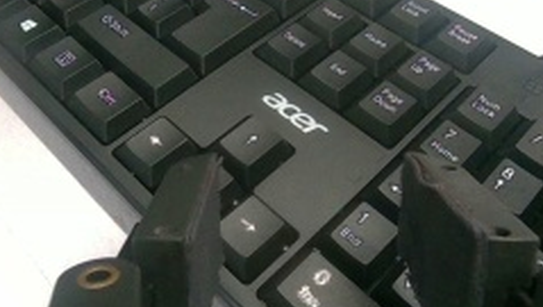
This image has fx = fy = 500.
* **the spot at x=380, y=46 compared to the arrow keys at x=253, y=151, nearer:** The arrow keys at x=253, y=151.
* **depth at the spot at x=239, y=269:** 0.12 m.
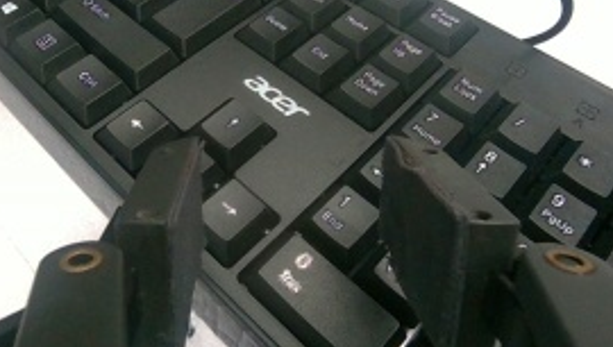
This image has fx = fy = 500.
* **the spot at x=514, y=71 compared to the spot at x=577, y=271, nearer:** The spot at x=577, y=271.
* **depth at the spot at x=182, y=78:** 0.15 m.
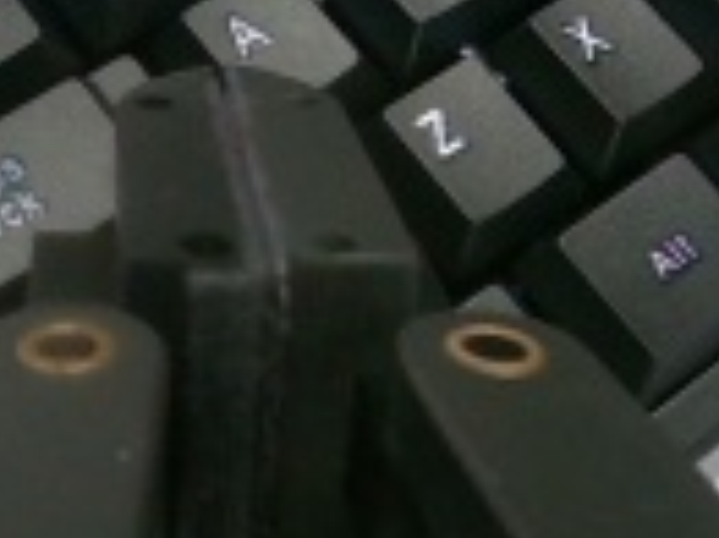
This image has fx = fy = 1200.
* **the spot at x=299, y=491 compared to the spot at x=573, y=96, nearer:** The spot at x=299, y=491.
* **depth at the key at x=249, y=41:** 0.11 m.
